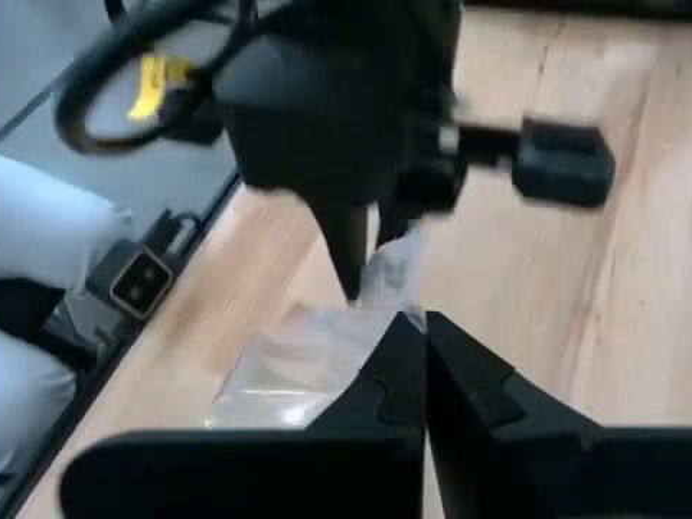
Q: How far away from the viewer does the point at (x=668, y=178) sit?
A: Close to 13.8 inches.
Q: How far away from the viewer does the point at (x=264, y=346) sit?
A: Close to 13.8 inches.
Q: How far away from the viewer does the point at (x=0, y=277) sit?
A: Close to 28.9 inches.
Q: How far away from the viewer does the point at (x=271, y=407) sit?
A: Close to 12.8 inches.
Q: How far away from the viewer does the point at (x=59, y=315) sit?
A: Close to 30.8 inches.
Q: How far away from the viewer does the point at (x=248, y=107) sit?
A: Close to 5.4 inches.
